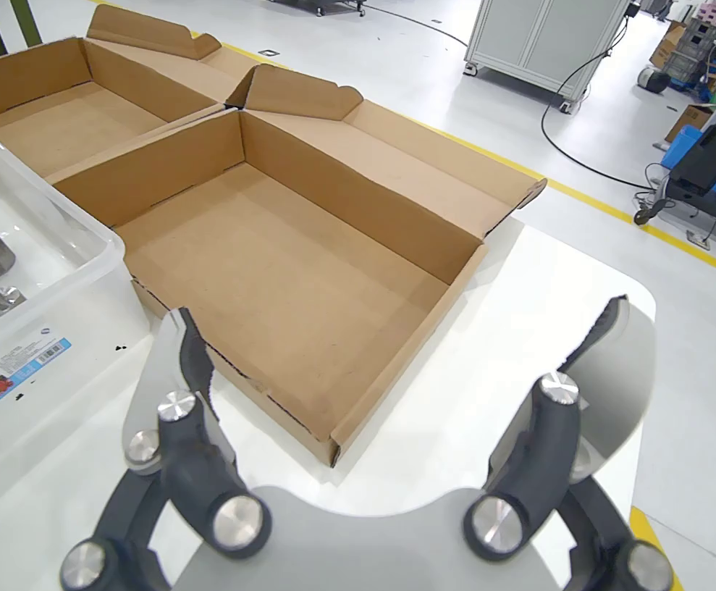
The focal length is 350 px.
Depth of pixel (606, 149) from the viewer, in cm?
Around 205.5 centimeters.
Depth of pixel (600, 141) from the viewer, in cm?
Around 212.8 centimeters.
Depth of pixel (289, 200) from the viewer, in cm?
Around 41.6 centimeters.
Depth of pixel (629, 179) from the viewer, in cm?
Around 185.0 centimeters.
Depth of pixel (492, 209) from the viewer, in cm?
Around 42.0 centimeters.
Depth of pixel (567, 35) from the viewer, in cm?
Around 208.9 centimeters.
